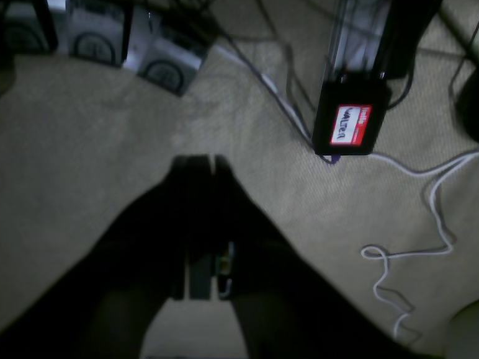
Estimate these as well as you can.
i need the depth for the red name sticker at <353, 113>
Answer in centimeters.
56 centimeters from the camera.
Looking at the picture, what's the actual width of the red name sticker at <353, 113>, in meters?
0.05 meters wide.
